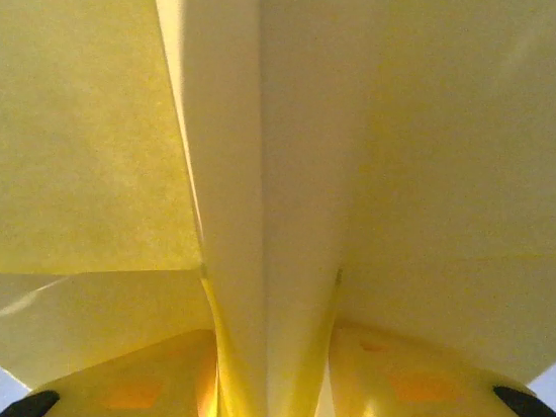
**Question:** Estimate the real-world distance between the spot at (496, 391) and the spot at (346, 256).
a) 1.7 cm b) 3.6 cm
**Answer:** b

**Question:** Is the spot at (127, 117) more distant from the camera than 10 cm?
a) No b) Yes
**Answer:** a

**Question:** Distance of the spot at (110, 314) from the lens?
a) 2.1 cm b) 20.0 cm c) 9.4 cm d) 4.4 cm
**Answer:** c

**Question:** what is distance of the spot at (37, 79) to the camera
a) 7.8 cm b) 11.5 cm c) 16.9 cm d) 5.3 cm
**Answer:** a

